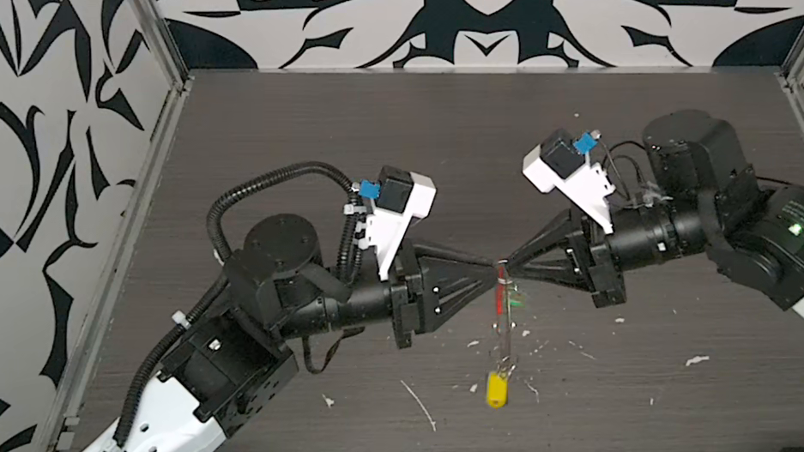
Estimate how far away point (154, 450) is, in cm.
46.5
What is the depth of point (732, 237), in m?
0.514
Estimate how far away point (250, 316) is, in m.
0.523
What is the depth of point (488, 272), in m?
0.593
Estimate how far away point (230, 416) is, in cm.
50.3
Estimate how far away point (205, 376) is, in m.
0.504
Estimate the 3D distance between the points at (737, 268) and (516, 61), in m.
0.821
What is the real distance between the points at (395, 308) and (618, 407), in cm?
45.0
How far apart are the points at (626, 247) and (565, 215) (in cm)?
6.3
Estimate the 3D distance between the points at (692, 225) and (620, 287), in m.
0.079
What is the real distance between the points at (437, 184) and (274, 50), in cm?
78.3
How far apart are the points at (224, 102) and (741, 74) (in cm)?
98.7
